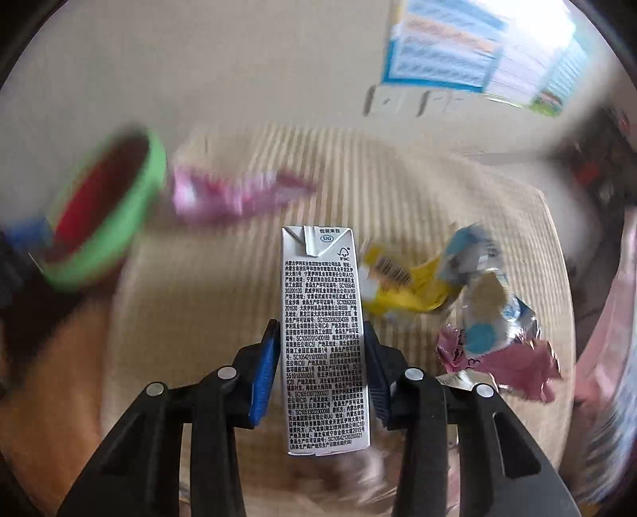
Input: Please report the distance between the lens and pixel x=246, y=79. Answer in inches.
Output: I'd say 13.3in.
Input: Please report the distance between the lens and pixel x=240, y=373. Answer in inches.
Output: I'd say 3.2in.
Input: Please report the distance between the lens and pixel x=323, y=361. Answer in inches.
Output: I'd say 4.0in.
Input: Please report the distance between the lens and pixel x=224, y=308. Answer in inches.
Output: I'd say 6.9in.
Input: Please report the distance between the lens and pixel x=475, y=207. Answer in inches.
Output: I'd say 8.8in.
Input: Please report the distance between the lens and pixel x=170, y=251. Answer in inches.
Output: I'd say 7.5in.
